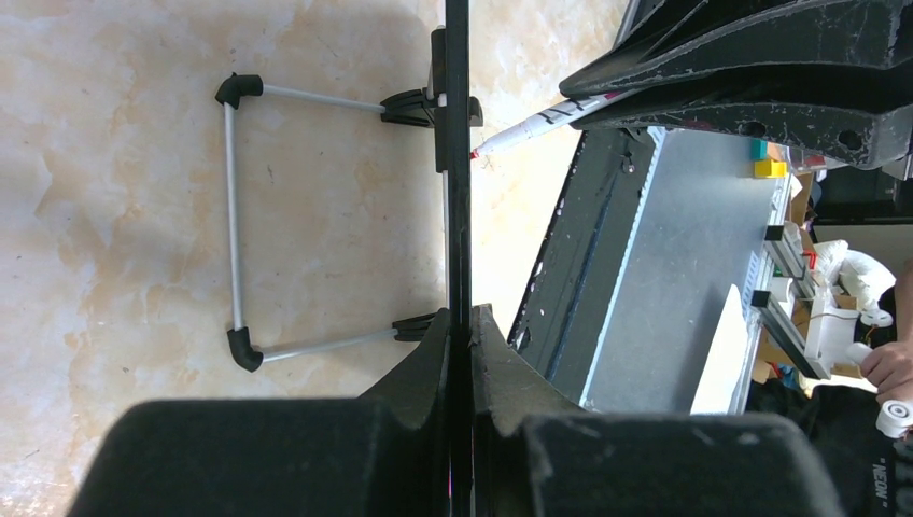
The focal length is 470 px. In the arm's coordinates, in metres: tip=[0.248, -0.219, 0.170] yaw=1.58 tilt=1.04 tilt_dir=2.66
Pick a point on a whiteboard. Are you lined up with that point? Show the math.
Whiteboard: pixel (457, 163)
Spot straight below the gripper: (294, 290)
Error right in the picture ≈ -0.024 m (measured in the arm's xy plane; from this camera angle, the point appears right of the landing spot)
Error up in the picture ≈ 0.042 m
Picture right, in the arm's axes = (cos(yaw), sin(yaw)) = (cos(1.58), sin(1.58)) = (-0.009, 1.000)
Picture up, in the arm's axes = (-sin(yaw), cos(yaw)) = (-1.000, -0.009)
Move = error right × picture right + error up × picture up = -0.024 × (-0.009, 1.000) + 0.042 × (-1.000, -0.009) = (-0.042, -0.024) m
Target = tip + move = (0.248, -0.219) + (-0.042, -0.024) = (0.206, -0.243) m
Length of the move = √((-0.042)² + (-0.024)²) = 0.048 m
Lined up (within 0.02 m)? 0.048 ≥ 0.02, so no
